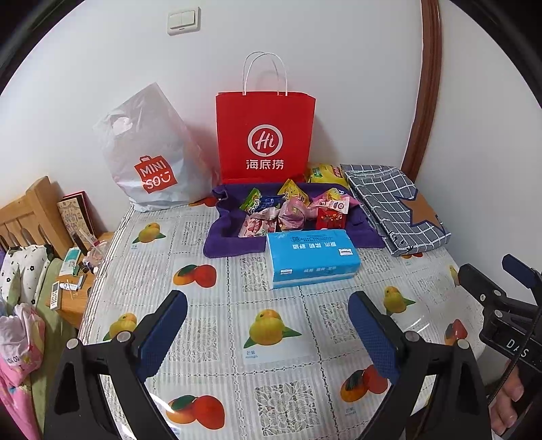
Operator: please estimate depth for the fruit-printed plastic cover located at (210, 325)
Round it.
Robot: 29 cm.
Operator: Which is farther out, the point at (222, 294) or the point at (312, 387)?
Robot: The point at (222, 294).
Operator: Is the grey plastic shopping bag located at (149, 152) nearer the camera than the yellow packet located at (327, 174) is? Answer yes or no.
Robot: Yes.
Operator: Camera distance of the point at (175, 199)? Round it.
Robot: 49 cm.
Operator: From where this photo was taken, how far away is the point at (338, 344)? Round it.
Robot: 27 cm.
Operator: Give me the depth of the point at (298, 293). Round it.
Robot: 35 cm.
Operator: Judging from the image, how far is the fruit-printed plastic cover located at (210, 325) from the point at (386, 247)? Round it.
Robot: 41 cm.
